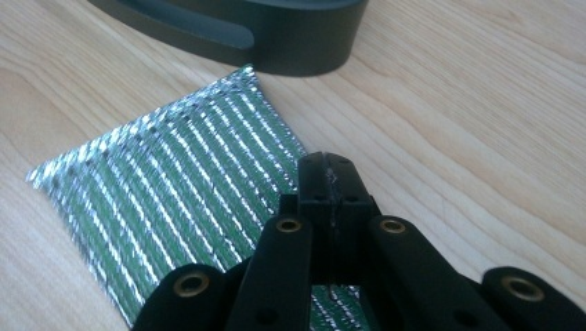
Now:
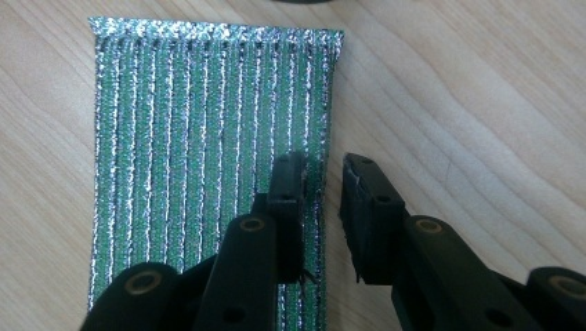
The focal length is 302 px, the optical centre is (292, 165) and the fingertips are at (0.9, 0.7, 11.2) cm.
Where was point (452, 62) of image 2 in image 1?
[423, 118]
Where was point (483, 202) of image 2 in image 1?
[477, 231]
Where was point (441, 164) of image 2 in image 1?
[436, 201]
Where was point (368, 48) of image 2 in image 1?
[355, 109]
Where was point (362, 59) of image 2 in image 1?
[352, 117]
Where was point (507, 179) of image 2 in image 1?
[494, 211]
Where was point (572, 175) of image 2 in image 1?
[543, 204]
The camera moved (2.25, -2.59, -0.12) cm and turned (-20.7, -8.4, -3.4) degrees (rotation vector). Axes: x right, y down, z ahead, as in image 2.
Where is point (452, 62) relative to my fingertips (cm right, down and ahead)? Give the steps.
Same point in image 1: (423, 118)
Lens distortion: small
Corrected for the turn = (423, 118) rotated by (20.7, 8.4, 3.4) degrees = (510, -5)
Disparity in y = -5 − 62 = -67 px
Pixels from centre = -5 − 165 = -170 px
Depth = (focal length × move down − pixels from centre × move ahead) / disparity = (302 × (-2.59) − (-170) × (-0.12)) / (-67) = (-782.18 − 20.4) / (-67) = -802.58 / (-67) = 12.0 cm
Right of the camera = (x − centre x) × depth / focal length = (452 − 292) × 12.0 / 302 = 6.4 cm
Down from the camera = (y − centre y) × depth / focal length = (62 − 165) × 12.0 / 302 = -4.1 cm
Offset = (right, down, depth) − fingertips = (6.4, -4.1, 12.0) − (0.9, 0.7, 11.2) = (5.5, -4.8, 0.8) cm
Between the fingers? no
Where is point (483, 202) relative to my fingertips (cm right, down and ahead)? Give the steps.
Same point in image 1: (477, 231)
Lens distortion: small
Corrected for the turn = (477, 231) rotated by (20.7, 8.4, 3.4) degrees = (538, 135)
Disparity in y = 135 − 202 = -67 px
Pixels from centre = 135 − 165 = -30 px
Depth = (focal length × move down − pixels from centre × move ahead) / disparity = (302 × (-2.59) − (-30) × (-0.12)) / (-67) = (-782.18 − 3.6) / (-67) = -785.78 / (-67) = 11.7 cm
Right of the camera = (x − centre x) × depth / focal length = (483 − 292) × 11.7 / 302 = 7.4 cm
Down from the camera = (y − centre y) × depth / focal length = (202 − 165) × 11.7 / 302 = 1.4 cm
Offset = (right, down, depth) − fingertips = (7.4, 1.4, 11.7) − (0.9, 0.7, 11.2) = (6.5, 0.7, 0.5) cm
Between the fingers? no
